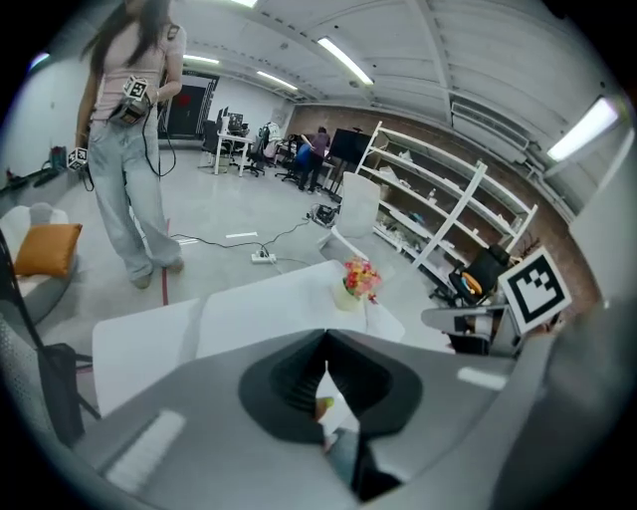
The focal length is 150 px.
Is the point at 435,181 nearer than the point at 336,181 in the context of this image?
Yes

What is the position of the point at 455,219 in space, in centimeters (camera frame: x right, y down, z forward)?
(202.6, -53.9, 183.6)

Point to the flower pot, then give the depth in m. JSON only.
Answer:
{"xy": [357, 283], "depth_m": 0.469}

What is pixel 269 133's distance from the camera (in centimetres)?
245.7

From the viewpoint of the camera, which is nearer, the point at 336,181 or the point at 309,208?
the point at 309,208

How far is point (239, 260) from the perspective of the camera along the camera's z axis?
1095mm

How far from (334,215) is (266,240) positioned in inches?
52.31

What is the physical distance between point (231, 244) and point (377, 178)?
3.230 m

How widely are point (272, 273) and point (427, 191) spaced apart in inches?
123.77

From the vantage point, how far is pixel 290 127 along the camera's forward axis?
483.7cm

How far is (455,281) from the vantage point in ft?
4.913

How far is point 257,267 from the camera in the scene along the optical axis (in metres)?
1.110

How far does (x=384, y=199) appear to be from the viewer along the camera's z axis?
265.0 centimetres

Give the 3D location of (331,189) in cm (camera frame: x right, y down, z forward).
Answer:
(23.7, -177.6, 390.9)

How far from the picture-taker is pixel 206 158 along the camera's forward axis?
280.1 cm

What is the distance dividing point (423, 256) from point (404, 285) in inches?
33.12

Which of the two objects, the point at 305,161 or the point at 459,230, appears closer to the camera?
the point at 459,230

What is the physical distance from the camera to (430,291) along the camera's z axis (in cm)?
198.7
